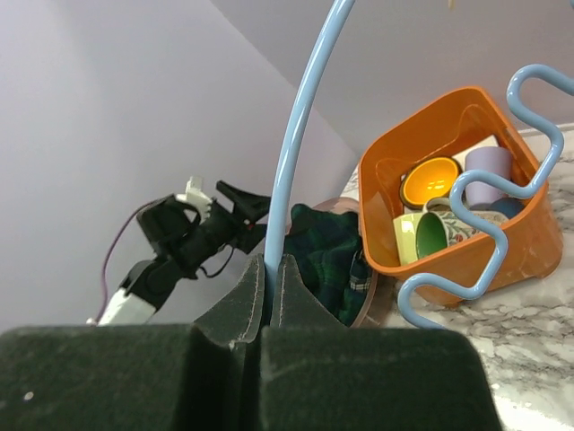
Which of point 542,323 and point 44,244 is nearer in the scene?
point 542,323

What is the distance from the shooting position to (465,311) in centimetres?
59.1

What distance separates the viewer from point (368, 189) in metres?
0.739

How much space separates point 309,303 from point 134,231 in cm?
78.7

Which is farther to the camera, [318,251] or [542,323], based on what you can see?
[318,251]

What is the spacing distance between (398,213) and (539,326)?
13.21 inches

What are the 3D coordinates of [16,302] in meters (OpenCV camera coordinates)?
(-0.535, 0.166, 0.682)

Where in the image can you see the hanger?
(300, 118)

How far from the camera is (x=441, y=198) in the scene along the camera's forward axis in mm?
619

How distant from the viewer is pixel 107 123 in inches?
29.95

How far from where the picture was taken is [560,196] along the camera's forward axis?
1.942 ft

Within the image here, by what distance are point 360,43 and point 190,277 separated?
23.56 inches

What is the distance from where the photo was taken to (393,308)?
2.274 feet

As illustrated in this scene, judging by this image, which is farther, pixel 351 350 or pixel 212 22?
pixel 212 22

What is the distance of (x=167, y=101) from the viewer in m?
0.826

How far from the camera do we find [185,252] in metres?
0.547

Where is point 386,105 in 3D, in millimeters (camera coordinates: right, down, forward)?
(243, -281, 882)

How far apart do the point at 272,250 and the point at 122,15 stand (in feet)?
2.849
